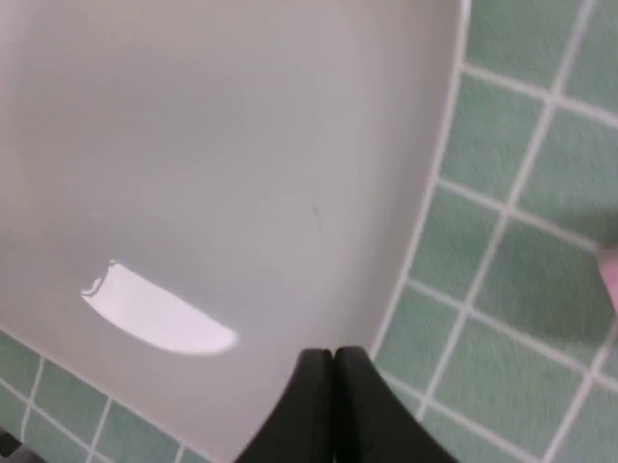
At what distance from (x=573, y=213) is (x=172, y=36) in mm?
191

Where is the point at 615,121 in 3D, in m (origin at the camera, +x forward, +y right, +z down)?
(0.214, 0.111, -0.040)

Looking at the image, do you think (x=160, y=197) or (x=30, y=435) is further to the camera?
(x=30, y=435)

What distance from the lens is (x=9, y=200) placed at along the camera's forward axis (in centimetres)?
32.9

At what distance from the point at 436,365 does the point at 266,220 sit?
9.7 cm

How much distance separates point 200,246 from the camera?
27.8cm

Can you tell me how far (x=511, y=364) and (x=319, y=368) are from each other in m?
0.157

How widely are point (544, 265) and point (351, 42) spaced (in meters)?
0.118

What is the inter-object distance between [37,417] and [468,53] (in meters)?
0.313

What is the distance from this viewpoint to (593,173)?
0.218 m

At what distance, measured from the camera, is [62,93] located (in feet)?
1.008

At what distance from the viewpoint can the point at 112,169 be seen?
298mm

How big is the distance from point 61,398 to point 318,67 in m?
0.241

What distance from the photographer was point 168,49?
277 millimetres

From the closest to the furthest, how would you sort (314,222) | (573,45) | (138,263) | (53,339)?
(573,45) → (314,222) → (138,263) → (53,339)

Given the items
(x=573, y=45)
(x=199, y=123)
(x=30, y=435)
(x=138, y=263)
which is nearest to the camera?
(x=573, y=45)

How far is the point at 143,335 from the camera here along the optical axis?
298 mm

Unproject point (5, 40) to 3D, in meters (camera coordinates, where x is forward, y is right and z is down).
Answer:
(0.313, -0.161, -0.101)

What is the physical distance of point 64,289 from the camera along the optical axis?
321 mm

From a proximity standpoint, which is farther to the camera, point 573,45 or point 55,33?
point 55,33

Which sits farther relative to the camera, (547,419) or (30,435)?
(30,435)

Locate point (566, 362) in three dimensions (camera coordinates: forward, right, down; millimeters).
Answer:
(227, 100, 51)

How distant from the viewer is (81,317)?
0.317m
